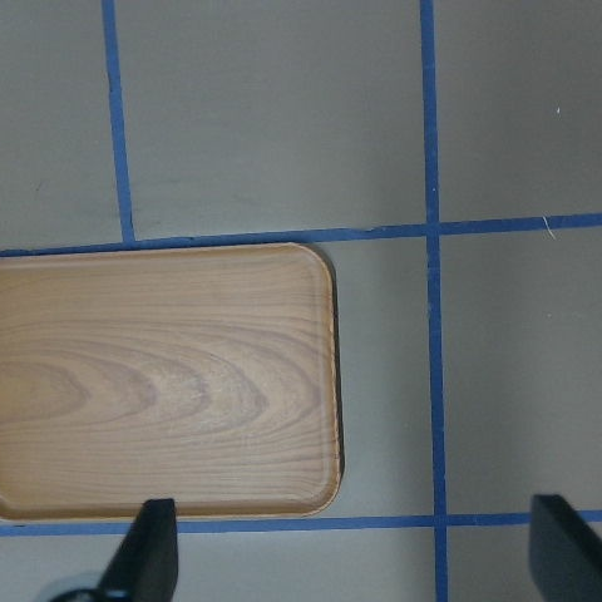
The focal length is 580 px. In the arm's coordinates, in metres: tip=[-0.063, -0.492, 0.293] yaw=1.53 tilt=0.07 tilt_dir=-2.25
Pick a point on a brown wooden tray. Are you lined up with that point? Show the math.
Brown wooden tray: pixel (132, 376)
Where the gripper would land: (343, 345)
Gap right in the image ≈ -0.175 m
Gap up in the image ≈ -0.024 m
Image right, in the arm's axes = (cos(yaw), sin(yaw)) = (cos(1.53), sin(1.53)) = (0.041, 0.999)
Image up, in the arm's axes = (-sin(yaw), cos(yaw)) = (-0.999, 0.041)
Move = gap right × image right + gap up × image up = -0.175 × (0.041, 0.999) + (-0.024) × (-0.999, 0.041) = (0.017, -0.176) m
Target = tip + move = (-0.063, -0.492) + (0.017, -0.176) = (-0.046, -0.668) m
Length of the move = √(0.017² + (-0.176)²) = 0.177 m
Lined up (within 0.02 m)? 0.177 ≥ 0.02, so no
